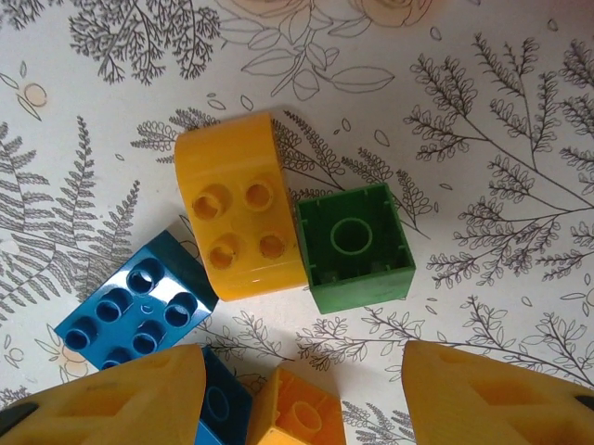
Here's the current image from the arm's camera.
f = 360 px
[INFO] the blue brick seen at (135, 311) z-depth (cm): 12.3
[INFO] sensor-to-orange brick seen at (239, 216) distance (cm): 11.2
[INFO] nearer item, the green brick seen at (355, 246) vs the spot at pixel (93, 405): spot at pixel (93, 405)
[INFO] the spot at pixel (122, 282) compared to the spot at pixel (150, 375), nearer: spot at pixel (150, 375)
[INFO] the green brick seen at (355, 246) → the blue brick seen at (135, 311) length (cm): 7.8
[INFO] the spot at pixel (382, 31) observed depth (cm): 11.7
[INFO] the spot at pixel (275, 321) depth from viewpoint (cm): 14.4
